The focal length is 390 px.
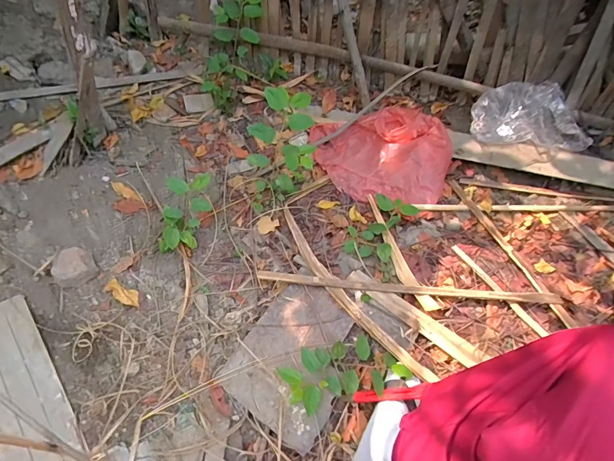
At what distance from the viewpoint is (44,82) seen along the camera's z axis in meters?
1.05

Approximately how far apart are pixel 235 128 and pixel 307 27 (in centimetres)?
38.1

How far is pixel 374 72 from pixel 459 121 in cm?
31.7

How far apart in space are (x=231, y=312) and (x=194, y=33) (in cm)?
98.2

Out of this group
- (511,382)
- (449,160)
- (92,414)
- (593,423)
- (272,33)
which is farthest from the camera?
(272,33)

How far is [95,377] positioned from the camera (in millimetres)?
706

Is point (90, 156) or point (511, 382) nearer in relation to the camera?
point (511, 382)

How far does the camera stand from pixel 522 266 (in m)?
0.94

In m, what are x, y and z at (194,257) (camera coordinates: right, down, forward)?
(-0.255, 0.062, 0.882)

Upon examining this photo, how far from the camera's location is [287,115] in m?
1.12

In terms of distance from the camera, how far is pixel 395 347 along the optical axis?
777 millimetres

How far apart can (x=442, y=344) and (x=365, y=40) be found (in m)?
0.88

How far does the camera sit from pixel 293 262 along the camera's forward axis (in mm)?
898

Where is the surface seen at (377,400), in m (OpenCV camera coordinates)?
(0.128, 0.305, 0.697)

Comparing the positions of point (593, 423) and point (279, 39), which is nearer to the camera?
point (593, 423)

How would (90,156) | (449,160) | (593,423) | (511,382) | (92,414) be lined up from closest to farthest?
1. (593,423)
2. (511,382)
3. (92,414)
4. (90,156)
5. (449,160)

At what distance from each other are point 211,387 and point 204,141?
0.70m

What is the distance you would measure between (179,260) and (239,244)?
13.9cm

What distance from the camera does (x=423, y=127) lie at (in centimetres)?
110.3

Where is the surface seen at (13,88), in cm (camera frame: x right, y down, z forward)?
(-77.0, -37.3, 101.8)

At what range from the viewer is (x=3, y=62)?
1.05 m

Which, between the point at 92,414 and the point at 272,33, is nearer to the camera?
the point at 92,414

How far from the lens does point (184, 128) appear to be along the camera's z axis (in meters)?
1.13
